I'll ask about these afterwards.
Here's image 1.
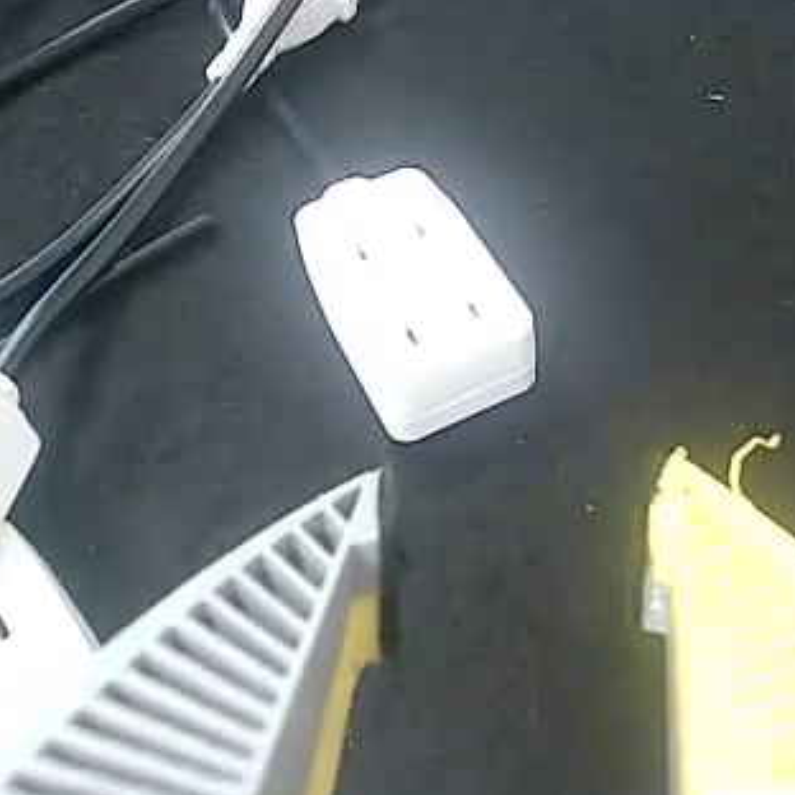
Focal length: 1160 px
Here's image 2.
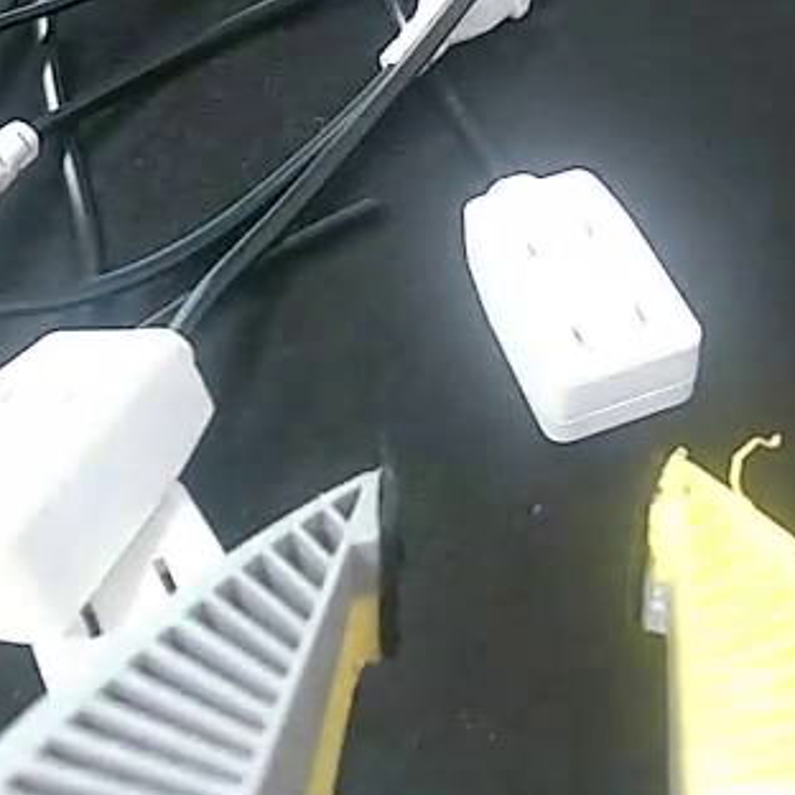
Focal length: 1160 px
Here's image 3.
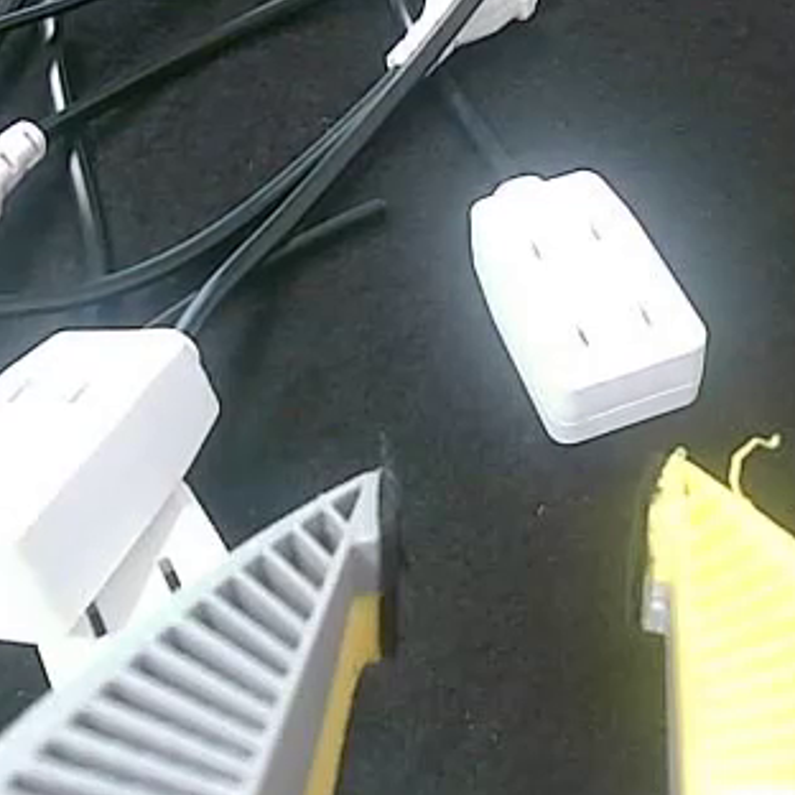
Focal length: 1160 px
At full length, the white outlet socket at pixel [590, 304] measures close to 2.1 in.
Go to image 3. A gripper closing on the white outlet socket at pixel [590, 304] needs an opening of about 1.3 in.
